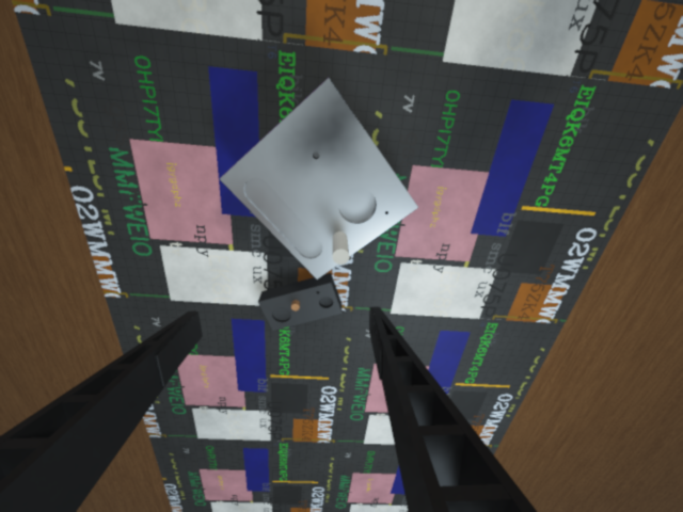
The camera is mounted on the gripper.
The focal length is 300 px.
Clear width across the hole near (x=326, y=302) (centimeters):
2.2
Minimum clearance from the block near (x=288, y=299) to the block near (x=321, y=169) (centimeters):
3.6
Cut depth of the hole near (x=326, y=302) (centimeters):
0.7
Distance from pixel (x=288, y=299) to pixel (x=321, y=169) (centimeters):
21.6
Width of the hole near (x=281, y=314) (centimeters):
3.0
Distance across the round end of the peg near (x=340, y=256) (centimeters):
1.9
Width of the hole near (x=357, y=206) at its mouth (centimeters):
4.4
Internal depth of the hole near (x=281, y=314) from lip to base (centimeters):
0.6
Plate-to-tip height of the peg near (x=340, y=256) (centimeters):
5.0
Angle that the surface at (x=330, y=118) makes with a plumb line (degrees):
90
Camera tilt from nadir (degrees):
27
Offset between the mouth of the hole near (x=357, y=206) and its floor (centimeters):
1.1
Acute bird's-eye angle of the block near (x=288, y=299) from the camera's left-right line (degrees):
16
